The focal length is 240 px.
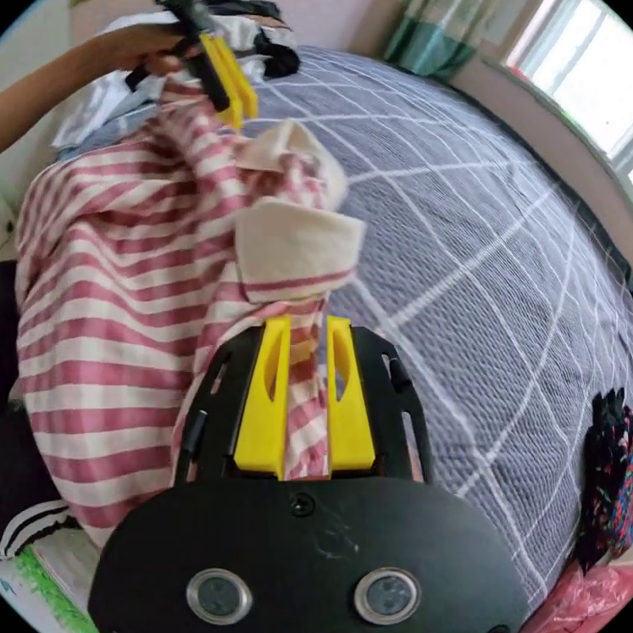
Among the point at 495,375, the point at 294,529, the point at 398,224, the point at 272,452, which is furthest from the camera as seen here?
the point at 398,224

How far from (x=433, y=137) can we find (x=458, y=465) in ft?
2.001

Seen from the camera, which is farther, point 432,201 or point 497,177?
point 497,177

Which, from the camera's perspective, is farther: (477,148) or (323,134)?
(477,148)

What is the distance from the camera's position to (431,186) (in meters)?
0.315

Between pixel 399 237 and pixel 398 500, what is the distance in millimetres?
253

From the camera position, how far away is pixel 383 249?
0.235 meters

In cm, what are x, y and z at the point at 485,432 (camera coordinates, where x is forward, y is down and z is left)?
(17.8, 11.1, -16.3)

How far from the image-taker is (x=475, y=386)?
19.6 cm

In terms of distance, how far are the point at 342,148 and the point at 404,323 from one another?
26.6cm

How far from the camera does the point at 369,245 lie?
0.762 feet

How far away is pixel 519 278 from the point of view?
28.6 centimetres

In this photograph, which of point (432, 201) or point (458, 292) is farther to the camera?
point (432, 201)

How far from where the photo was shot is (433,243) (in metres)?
0.261

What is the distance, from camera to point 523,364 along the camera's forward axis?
22.2cm

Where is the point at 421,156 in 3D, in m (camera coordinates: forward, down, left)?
(0.351, -0.292, -0.189)

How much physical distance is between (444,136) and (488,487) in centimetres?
69.1

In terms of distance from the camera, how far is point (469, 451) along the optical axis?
16.9 centimetres

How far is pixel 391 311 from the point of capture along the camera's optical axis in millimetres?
208

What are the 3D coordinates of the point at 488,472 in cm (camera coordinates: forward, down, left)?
(16.3, 15.0, -16.7)

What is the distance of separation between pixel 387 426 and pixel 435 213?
0.313 m

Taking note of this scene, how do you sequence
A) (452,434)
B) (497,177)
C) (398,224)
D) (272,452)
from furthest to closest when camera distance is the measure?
1. (497,177)
2. (398,224)
3. (452,434)
4. (272,452)

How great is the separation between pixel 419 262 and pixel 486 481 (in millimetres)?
239
